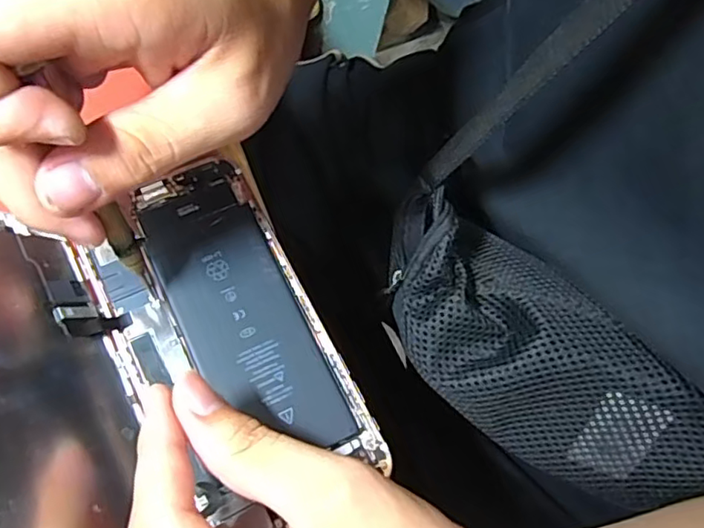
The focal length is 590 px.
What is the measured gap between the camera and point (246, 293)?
0.243 metres

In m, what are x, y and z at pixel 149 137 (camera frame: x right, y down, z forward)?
(-0.060, -0.037, 0.172)

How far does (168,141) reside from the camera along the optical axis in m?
0.174

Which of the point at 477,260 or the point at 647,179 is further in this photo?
the point at 477,260

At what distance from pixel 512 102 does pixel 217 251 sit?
140 millimetres

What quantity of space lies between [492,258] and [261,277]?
146 millimetres

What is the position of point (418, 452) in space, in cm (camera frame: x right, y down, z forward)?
(4.3, 12.4, 39.0)

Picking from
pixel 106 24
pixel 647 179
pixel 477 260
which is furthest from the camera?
pixel 477 260

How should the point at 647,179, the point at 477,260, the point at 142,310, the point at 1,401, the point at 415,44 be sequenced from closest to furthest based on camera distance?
the point at 1,401, the point at 142,310, the point at 647,179, the point at 477,260, the point at 415,44

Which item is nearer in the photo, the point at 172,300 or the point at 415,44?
the point at 172,300

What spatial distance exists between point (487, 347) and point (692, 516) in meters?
0.110

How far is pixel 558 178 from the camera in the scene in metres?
0.341

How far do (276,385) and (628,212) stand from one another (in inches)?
8.04

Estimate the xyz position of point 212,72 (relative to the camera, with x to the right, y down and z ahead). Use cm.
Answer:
(-4.1, -5.6, 17.4)

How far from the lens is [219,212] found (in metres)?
0.258

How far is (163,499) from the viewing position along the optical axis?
0.158 meters

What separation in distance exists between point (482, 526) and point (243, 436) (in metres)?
0.251

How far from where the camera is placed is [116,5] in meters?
0.148

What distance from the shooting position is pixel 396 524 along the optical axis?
0.167m

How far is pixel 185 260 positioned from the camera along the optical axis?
0.806 feet

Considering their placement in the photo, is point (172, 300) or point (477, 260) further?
point (477, 260)

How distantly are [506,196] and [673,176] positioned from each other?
0.091m

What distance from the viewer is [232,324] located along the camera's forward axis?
23.7cm
